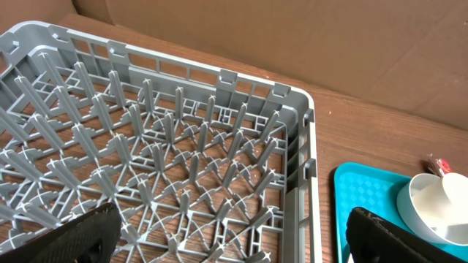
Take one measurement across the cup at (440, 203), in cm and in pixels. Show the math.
Real size ~ 8.0 cm
Edge pixels: (438, 178), (443, 226)
Size in pixels = sqrt((443 - 438)**2 + (226 - 178)**2) = 48 px
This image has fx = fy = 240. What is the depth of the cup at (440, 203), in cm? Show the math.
Depth = focal length * real size / size in pixels = 240 * 8.0 / 48 = 40.0 cm
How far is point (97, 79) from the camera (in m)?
0.452
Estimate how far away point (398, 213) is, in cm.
42.8
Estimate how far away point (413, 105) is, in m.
0.579
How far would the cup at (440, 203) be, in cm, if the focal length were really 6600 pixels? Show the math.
Depth = focal length * real size / size in pixels = 6600 * 8.0 / 48 = 1100.0 cm
